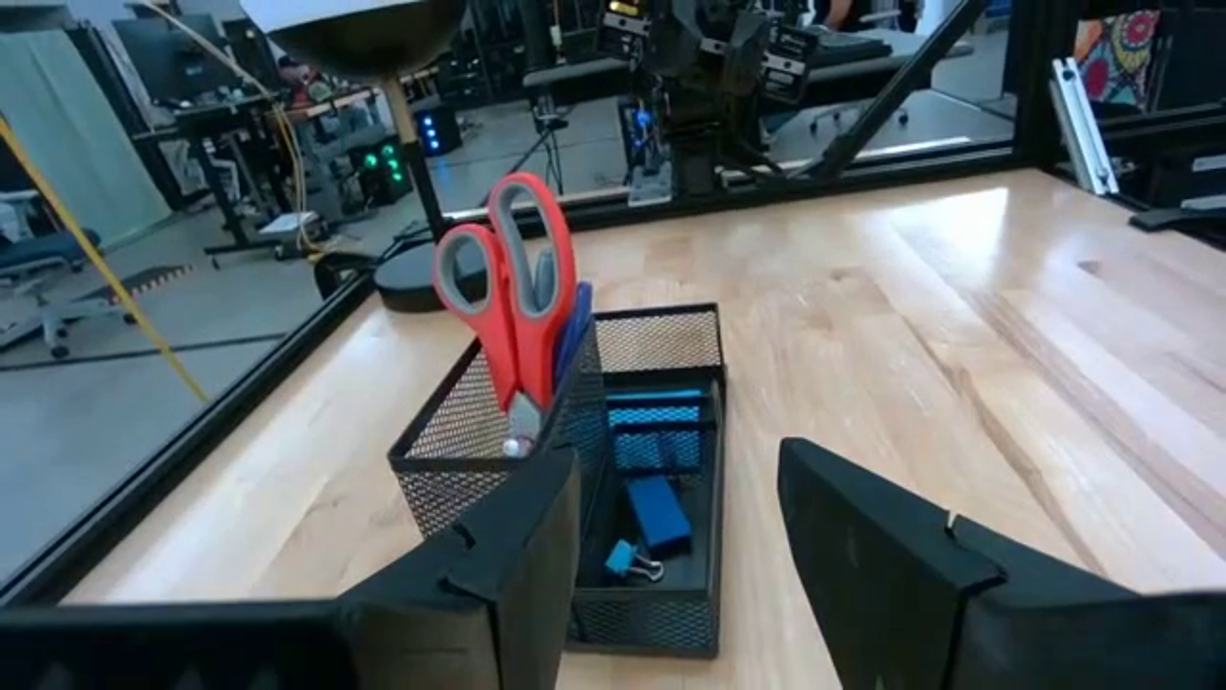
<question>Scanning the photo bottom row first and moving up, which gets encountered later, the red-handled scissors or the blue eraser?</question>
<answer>The red-handled scissors</answer>
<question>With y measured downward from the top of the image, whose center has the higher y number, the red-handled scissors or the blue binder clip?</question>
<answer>The blue binder clip</answer>
